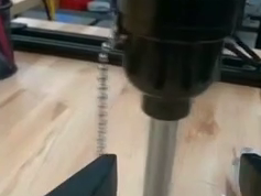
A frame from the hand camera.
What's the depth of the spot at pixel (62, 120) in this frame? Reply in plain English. 418 mm.
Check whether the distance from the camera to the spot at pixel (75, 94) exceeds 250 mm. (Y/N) Y
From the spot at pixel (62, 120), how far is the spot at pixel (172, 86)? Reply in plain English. Roughly 316 mm in a straight line.
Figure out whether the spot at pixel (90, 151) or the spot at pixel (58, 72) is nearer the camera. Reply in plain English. Going with the spot at pixel (90, 151).
